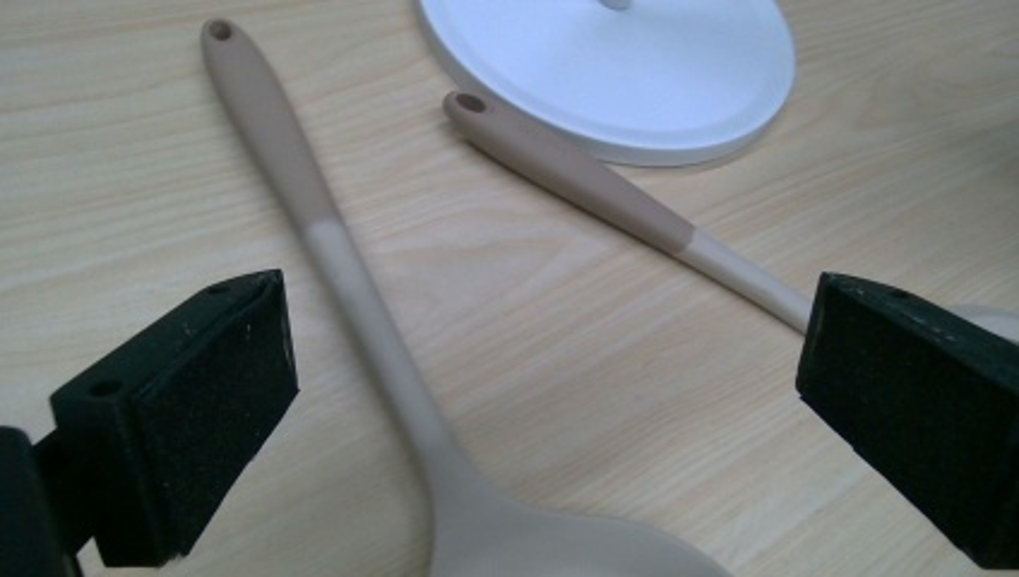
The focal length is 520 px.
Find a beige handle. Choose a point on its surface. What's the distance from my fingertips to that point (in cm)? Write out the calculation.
Where the fingertips would meet: pixel (555, 298), depth ~ 11.2 cm
Beige handle: pixel (517, 140), depth ~ 21.7 cm
Forward = object depth - fingertip depth = 21.7 - 11.2 = 10.5 cm
Right of the fingertips ~ -0.6 cm
Down from the fingertips ~ -6.4 cm
Straight-line distance = sqrt(forward**2 + right**2 + down**2) = sqrt(10.5**2 + (-0.6)**2 + (-6.4)**2) = 12.3 cm
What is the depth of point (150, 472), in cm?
6.0
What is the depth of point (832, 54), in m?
0.315
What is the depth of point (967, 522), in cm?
6.6
